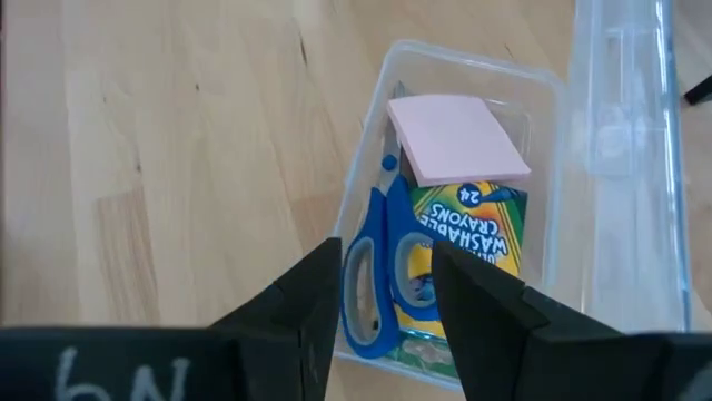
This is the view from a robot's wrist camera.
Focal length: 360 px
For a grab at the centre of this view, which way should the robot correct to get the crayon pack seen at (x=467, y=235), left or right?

Right

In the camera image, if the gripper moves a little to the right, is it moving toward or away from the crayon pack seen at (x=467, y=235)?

Toward

